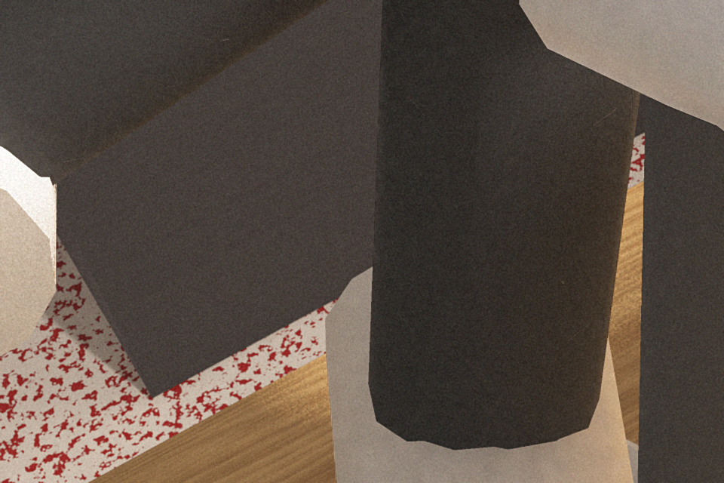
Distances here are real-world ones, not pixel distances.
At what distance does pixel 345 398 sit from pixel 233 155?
0.924 m

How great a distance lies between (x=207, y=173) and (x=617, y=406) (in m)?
0.937

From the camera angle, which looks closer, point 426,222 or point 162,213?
point 426,222

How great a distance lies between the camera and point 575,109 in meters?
0.866

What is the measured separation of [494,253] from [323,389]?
33.3cm

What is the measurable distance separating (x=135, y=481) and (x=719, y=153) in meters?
0.609

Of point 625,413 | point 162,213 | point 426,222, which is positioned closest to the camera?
point 426,222

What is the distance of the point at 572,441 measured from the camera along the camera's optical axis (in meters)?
0.996

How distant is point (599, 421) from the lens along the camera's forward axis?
39.95 inches

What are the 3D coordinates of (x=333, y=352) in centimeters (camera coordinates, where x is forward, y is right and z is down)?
(106.2, -1.1, 4.2)

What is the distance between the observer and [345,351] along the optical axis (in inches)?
41.42

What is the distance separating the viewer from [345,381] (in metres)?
1.045

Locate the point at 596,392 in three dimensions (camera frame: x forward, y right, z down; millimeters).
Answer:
(1008, 84, 54)

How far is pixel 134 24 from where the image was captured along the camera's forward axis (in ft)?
2.707

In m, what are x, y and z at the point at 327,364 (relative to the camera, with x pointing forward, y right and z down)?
(1.080, -0.013, 0.047)

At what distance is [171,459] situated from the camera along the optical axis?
1.227 meters

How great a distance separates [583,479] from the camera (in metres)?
0.987

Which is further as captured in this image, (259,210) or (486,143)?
(259,210)

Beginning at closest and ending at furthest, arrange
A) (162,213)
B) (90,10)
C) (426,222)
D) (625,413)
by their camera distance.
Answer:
(90,10) < (426,222) < (625,413) < (162,213)

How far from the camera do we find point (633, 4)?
63.8 cm

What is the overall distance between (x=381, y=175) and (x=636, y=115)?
0.283 feet

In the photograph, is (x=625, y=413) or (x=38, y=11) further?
(x=625, y=413)

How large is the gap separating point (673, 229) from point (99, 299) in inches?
55.87
